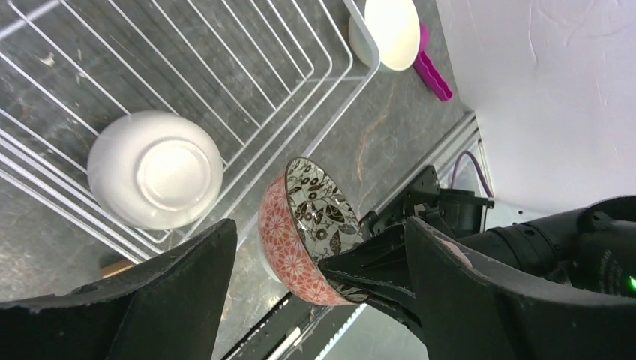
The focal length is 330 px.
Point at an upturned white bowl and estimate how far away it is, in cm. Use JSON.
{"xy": [155, 170], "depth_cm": 25.4}
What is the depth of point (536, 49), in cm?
58.3
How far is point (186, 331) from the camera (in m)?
0.092
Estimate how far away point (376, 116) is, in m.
0.530
